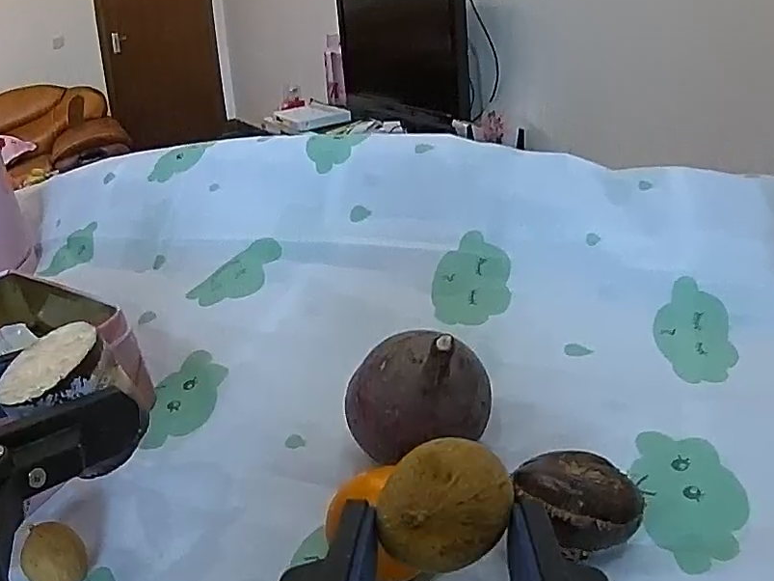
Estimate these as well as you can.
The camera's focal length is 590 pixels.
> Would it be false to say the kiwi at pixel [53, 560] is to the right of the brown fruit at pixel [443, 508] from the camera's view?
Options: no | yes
yes
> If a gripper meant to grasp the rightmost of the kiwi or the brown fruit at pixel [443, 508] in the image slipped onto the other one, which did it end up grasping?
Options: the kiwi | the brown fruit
the kiwi
